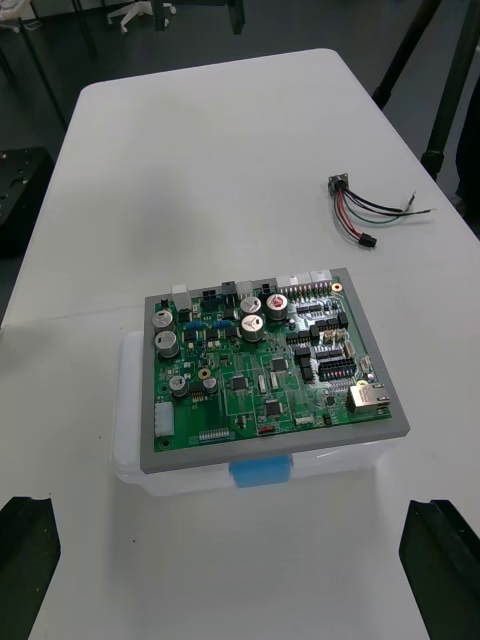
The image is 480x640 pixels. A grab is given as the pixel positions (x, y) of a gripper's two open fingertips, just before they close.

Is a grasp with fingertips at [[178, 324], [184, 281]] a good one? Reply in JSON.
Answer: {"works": true}

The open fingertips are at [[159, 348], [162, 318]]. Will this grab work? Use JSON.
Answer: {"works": false, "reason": "misses"}

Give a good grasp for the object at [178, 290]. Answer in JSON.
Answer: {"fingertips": [[174, 325], [189, 279]]}

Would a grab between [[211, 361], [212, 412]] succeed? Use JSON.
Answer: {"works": true}

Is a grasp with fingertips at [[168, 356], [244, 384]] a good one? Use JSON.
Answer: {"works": false, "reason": "slips"}

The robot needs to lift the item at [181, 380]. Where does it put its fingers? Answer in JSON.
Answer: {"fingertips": [[175, 373], [207, 408]]}

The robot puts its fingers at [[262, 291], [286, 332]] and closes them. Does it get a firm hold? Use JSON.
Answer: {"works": false, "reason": "blocked"}

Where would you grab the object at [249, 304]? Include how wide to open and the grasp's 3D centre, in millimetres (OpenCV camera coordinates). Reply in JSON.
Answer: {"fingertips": [[228, 323], [299, 319]], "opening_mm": 60, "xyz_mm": [25, 0, 334]}

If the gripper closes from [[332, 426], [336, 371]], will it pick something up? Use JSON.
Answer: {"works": false, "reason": "misses"}

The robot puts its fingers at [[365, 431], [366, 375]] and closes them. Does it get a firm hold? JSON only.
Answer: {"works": true}

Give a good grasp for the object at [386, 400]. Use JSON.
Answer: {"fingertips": [[359, 377], [373, 427]]}

